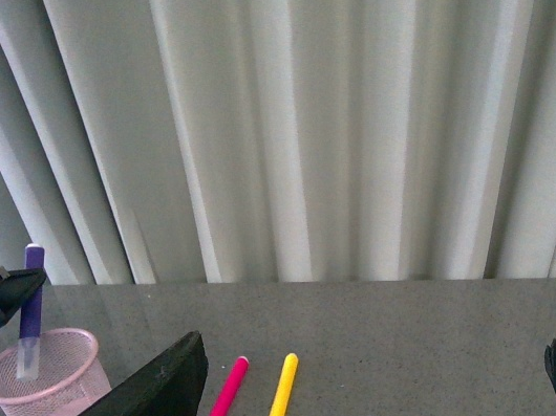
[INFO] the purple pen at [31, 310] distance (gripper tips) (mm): 400
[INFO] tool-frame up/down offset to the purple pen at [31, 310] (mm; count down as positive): 166
